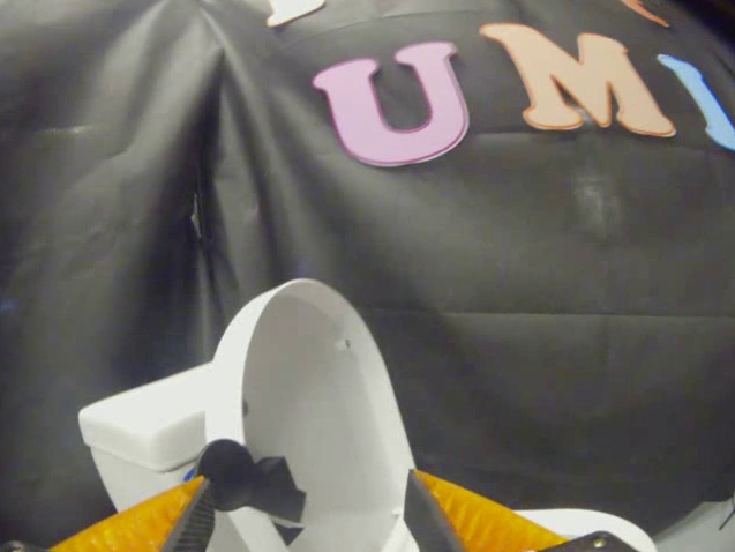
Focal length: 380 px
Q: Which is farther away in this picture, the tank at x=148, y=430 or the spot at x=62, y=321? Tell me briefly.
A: Farther: the spot at x=62, y=321
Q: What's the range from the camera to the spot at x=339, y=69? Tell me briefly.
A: 77 centimetres, roughly.
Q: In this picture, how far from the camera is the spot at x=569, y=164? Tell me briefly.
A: About 62 centimetres.
